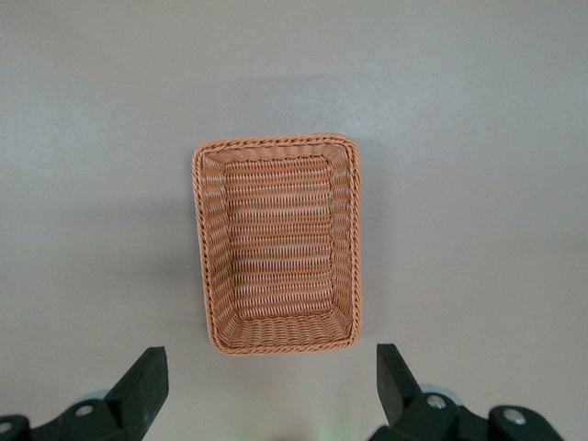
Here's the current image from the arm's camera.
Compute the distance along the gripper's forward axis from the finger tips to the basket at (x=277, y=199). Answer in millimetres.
Close to 429 millimetres.
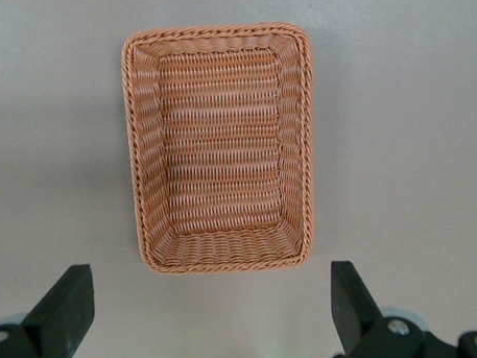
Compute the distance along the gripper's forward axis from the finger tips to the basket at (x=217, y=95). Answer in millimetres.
Close to 429 millimetres.
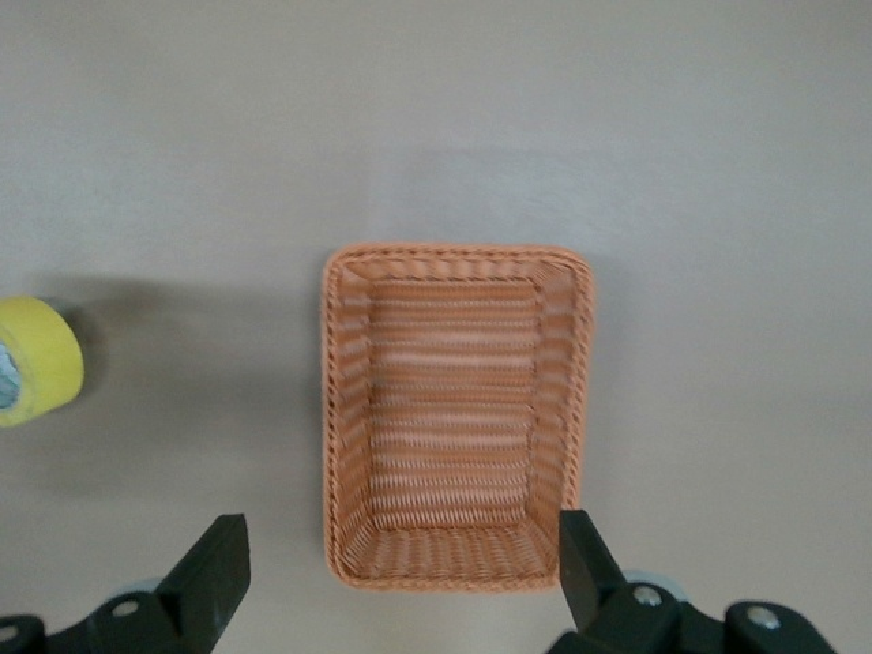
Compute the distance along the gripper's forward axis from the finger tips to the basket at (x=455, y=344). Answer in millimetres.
Close to 378 millimetres.
